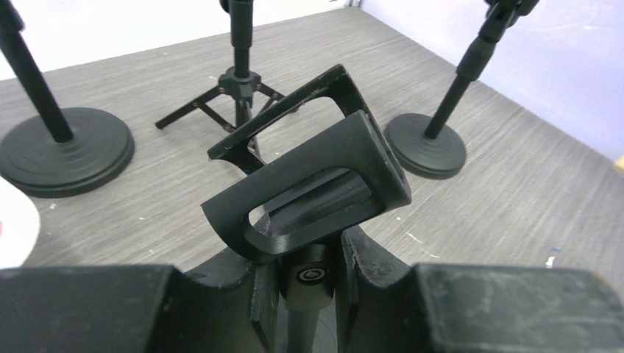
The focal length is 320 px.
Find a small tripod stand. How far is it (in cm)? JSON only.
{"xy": [239, 84], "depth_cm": 29.3}
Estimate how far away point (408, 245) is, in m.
0.317
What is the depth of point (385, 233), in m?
0.321
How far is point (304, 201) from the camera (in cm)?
9.0
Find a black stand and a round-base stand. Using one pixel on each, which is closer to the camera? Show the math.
Black stand: pixel (68, 148), depth ≈ 29.7 cm
Round-base stand: pixel (430, 157), depth ≈ 38.5 cm
Depths: 29.7 < 38.5
Answer: black stand
